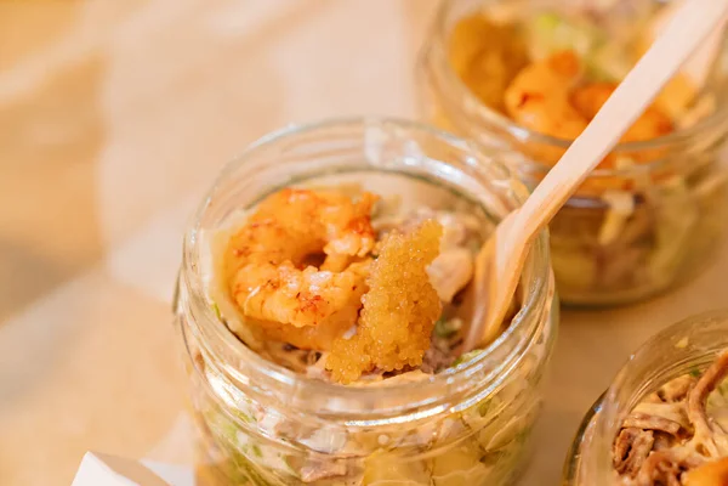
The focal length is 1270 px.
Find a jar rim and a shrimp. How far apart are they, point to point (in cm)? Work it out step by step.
Jar rim: pixel (312, 383), depth ≈ 24.8 cm
Shrimp: pixel (295, 259), depth ≈ 28.4 cm
Offset across the image ≈ 2.4 cm
Depth offset = 28.4 − 24.8 = 3.6 cm
Distance = √(offset across the image² + depth offset²) = √(2.4² + 3.6²) = 4.3 cm
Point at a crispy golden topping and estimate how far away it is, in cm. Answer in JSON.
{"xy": [393, 309], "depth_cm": 25.8}
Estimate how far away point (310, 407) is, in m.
0.250
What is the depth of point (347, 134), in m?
0.312
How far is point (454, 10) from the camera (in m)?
0.355
